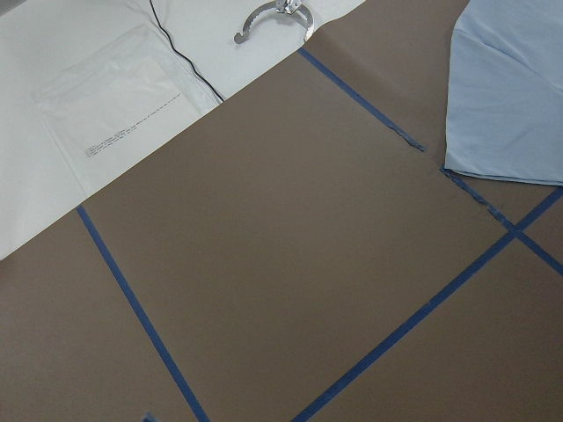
**Estimate depth: pixel 358,247. Measure in cm.**
48.9

**How far into the scene is pixel 25,214, counting from the camera in cm?**
72.6

**What distance separates pixel 76,113 from the camera in cm?**
79.9

**Report the depth value at pixel 143,294. Measure in cm.**
50.7

**What's the distance from my viewpoint to pixel 376,22 in cm?**
62.8

**How far away from the viewer does pixel 513,361 sit in cm?**
41.5

